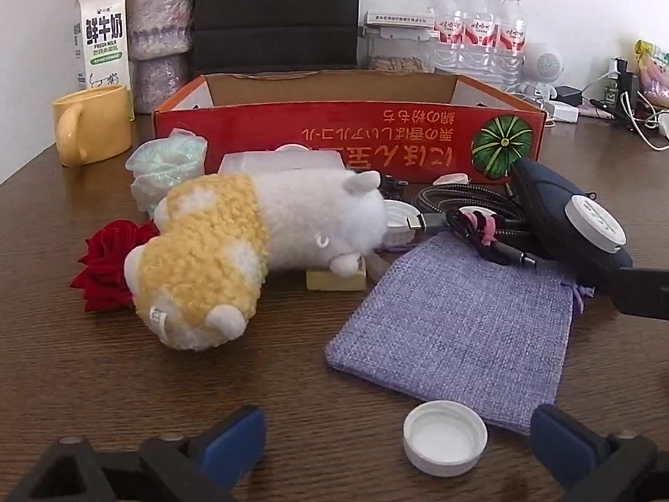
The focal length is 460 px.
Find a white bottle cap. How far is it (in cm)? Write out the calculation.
Position in the image: (445, 438)
Edges: (402, 439), (487, 439)
Span in pixels = 487 - 402 = 85 px
Physical span ≈ 3.0 cm
Distance from the camera = focal length * physical span / span in pixels = 460 * 3.0 / 85 = 16.2 cm
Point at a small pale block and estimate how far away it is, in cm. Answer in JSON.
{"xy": [336, 279], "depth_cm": 23.8}
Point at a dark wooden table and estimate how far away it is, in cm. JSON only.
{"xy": [31, 378], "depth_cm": 16.6}
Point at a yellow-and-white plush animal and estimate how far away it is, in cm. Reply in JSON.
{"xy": [241, 254], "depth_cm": 18.6}
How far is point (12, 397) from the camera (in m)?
0.15
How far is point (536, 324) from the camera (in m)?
0.22
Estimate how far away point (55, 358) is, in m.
0.18
